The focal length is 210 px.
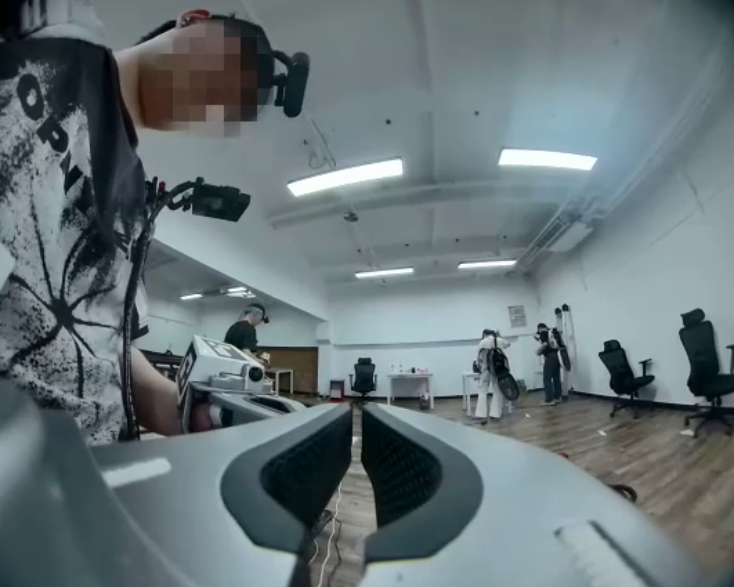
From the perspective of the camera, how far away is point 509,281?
521.9 cm

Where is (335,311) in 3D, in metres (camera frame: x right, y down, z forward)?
(-0.933, 0.524, 6.017)

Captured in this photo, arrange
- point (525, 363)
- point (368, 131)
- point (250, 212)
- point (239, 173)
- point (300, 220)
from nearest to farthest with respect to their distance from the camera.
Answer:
point (368, 131) → point (239, 173) → point (250, 212) → point (300, 220) → point (525, 363)

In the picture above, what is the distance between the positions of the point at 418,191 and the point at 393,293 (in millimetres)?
3222

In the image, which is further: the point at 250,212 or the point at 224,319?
the point at 224,319

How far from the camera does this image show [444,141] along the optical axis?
93.40 inches

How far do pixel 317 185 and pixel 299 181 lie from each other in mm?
198

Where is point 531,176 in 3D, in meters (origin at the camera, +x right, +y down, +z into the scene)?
(2.602, -1.882, 2.569)

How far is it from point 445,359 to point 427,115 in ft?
16.707

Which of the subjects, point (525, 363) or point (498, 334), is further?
point (525, 363)

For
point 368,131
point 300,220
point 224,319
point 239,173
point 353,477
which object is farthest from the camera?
point 224,319

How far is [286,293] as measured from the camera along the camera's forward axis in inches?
158.41

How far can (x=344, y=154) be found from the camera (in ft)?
8.569

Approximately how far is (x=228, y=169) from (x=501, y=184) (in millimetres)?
4026

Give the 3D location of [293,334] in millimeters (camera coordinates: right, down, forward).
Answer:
(-2253, 1268, 6076)

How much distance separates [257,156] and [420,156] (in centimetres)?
231.4

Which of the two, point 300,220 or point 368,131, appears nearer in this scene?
point 368,131

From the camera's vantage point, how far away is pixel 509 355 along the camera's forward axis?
474.1 cm

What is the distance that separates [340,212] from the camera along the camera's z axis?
133.57 inches

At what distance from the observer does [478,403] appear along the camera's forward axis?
120.65 inches

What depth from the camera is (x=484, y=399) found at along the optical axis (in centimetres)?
305.4

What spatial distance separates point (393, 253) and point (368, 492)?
14.333 ft

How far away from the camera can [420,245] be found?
14.995ft
